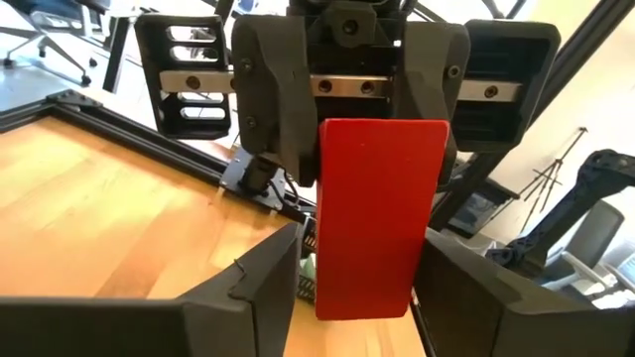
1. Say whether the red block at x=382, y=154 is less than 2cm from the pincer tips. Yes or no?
no
